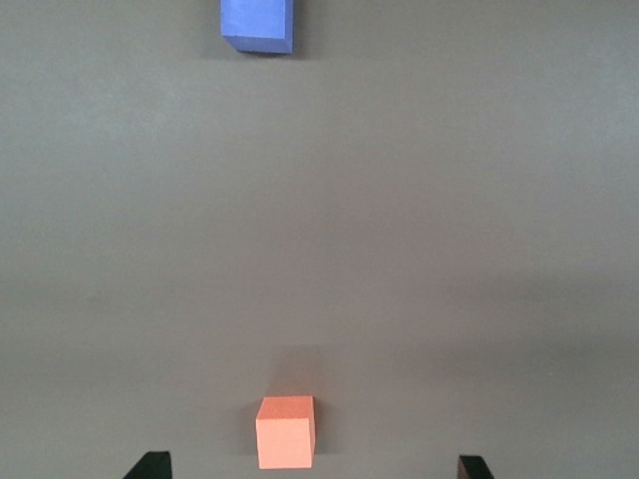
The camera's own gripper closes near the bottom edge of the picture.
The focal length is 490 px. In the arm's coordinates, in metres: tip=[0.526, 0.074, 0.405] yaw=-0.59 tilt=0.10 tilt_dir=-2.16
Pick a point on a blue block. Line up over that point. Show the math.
Blue block: at (256, 8)
Going straight down, the gripper lands at: (337, 263)
Error right in the picture ~ -0.070 m
Error up in the picture ~ 0.248 m
Picture right, in the arm's axes = (cos(yaw), sin(yaw)) = (cos(-0.59), sin(-0.59)) = (0.831, -0.556)
Picture up, in the arm's axes = (-sin(yaw), cos(yaw)) = (0.556, 0.831)
Move = error right * picture right + error up * picture up = -0.070 * (0.831, -0.556) + 0.248 * (0.556, 0.831) = (0.080, 0.245) m
Goal = tip + move = (0.526, 0.074) + (0.080, 0.245) = (0.606, 0.319) m
Distance to move = sqrt(0.080**2 + 0.245**2) = 0.258 m
Lined up to begin with (within 0.02 m)? 0.258 >= 0.02, so no
